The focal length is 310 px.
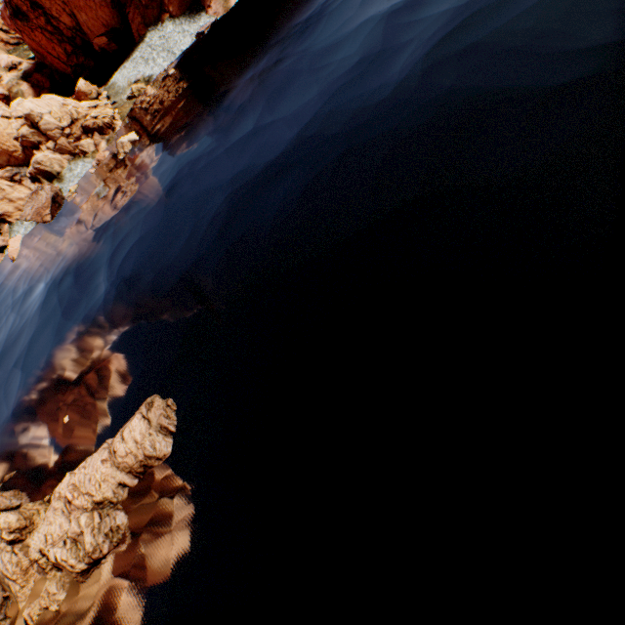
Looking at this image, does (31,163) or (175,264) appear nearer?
(175,264)

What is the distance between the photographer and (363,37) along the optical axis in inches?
613

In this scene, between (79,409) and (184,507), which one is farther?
(79,409)

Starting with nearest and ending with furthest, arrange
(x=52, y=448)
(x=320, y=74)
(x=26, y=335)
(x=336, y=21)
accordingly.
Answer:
(x=52, y=448) < (x=320, y=74) < (x=336, y=21) < (x=26, y=335)

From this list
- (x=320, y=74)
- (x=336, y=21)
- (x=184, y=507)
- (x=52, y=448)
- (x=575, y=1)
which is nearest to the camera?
(x=184, y=507)

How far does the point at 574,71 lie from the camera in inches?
340

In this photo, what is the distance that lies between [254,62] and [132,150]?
13.0m

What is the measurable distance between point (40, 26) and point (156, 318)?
63298mm

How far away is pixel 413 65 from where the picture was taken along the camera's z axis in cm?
1242

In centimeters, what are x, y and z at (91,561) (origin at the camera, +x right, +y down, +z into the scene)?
(-630, 708, 891)

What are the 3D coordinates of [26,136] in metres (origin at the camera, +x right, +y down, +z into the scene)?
(-28.84, -17.79, 31.55)

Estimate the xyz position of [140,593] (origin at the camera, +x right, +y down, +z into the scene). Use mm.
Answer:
(-4481, 7300, 8125)

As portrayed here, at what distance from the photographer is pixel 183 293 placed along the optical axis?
13.3 m

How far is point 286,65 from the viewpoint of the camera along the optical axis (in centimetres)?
1864

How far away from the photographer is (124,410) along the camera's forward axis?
11.7 m

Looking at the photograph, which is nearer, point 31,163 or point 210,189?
point 210,189

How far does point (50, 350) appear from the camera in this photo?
1730cm

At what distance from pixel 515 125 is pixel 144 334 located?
15.1 meters

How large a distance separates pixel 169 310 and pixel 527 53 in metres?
15.5

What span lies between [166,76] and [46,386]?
33.6 meters

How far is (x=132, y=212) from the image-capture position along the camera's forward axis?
20.4 metres

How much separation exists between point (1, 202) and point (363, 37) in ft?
130

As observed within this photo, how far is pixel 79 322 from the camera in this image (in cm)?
1700
